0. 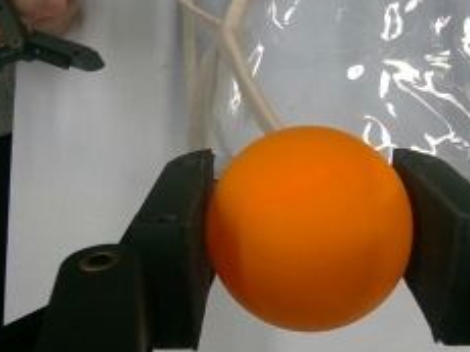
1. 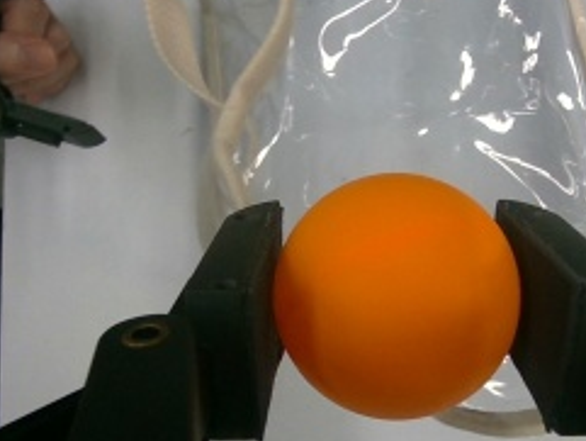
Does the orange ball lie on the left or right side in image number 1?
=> right
